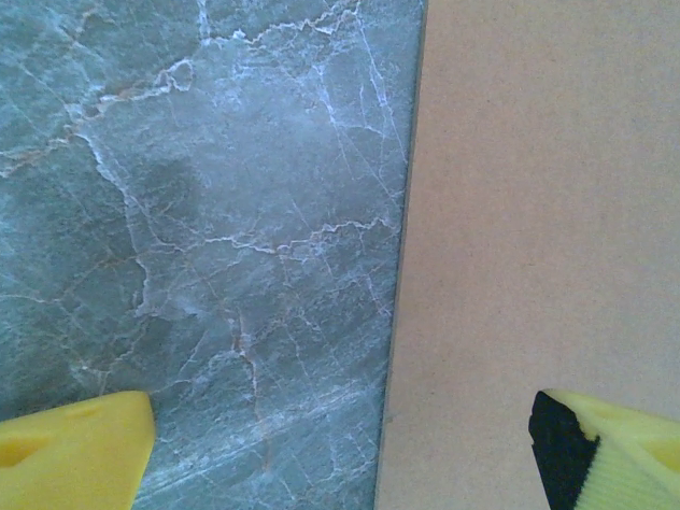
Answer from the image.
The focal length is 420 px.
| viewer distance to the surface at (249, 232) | 9.9 centimetres |
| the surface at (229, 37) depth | 9.2 centimetres |
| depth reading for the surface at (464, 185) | 12.5 centimetres |
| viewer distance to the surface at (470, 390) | 13.7 centimetres |
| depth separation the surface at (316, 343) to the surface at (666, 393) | 8.7 centimetres |
